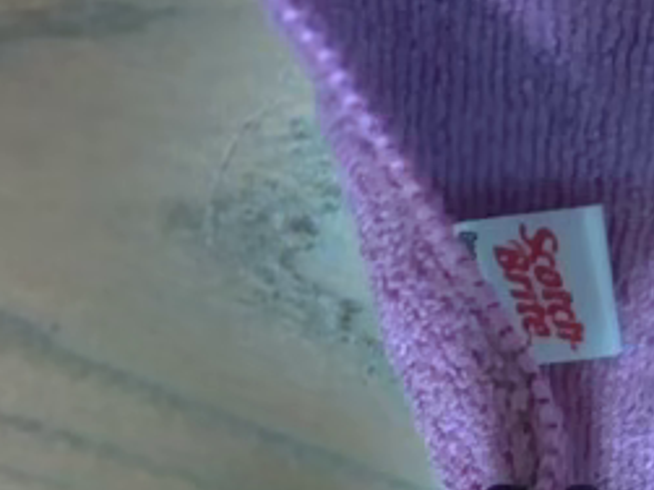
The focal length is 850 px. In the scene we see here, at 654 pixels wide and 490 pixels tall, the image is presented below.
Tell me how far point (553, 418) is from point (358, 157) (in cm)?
4.7

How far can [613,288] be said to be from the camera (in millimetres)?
109

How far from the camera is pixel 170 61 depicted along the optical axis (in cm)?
12.3

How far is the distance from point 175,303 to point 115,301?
0.011m

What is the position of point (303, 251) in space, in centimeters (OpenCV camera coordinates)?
(-0.3, 0.1, 13.1)

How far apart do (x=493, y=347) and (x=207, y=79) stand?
54mm

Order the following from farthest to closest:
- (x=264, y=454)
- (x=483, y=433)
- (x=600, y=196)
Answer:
(x=264, y=454) → (x=483, y=433) → (x=600, y=196)

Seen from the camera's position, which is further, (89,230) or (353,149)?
(89,230)

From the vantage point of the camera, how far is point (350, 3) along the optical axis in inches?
4.19

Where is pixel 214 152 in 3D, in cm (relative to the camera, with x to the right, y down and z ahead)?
(-1.5, -1.3, 12.8)

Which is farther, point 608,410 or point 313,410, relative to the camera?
point 313,410

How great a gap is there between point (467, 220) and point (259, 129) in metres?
0.032

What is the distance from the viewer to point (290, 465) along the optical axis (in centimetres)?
15.4

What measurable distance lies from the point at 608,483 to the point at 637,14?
0.228 feet

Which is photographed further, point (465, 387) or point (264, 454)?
point (264, 454)

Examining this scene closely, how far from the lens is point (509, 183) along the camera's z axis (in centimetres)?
10.9

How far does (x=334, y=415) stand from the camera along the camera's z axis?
0.145 metres

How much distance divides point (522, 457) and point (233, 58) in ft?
0.229

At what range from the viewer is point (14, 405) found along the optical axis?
6.66 inches

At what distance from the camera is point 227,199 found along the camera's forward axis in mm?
131

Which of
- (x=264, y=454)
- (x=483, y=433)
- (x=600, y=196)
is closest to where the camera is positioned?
(x=600, y=196)

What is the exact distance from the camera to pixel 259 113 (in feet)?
0.401

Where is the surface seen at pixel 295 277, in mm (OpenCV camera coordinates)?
(-4, 5, 134)
